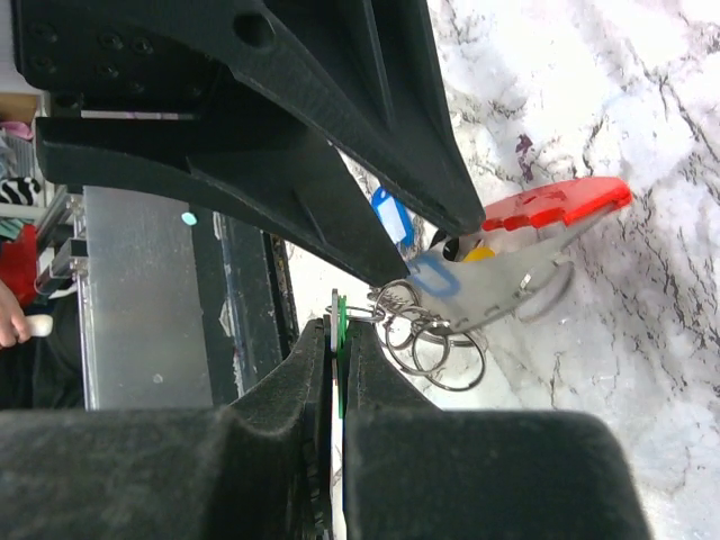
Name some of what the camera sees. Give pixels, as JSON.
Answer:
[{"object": "green-tagged key", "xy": [334, 306]}]

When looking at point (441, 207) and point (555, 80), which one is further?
point (555, 80)

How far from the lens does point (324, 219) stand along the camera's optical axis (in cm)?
15.8

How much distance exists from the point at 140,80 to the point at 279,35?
2.19 inches

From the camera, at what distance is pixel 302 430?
2.84 inches

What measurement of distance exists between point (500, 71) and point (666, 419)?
18.7 cm

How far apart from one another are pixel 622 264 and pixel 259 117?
0.17m

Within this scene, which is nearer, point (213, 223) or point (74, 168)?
point (74, 168)

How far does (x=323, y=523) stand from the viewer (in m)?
0.10

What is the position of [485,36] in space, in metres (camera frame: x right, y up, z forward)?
(0.068, 0.132, 0.244)

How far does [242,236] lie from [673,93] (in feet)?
1.12

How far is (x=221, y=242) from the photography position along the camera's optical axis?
440 mm

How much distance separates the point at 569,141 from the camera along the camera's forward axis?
0.696 ft

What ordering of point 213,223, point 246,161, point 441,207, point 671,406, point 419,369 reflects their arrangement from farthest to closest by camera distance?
point 213,223, point 419,369, point 671,406, point 246,161, point 441,207

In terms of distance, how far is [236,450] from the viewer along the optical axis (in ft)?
0.14

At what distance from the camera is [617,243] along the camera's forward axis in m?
0.20

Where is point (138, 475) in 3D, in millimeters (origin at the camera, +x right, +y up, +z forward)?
(-16, -14, 31)

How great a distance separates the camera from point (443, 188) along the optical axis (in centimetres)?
12.6
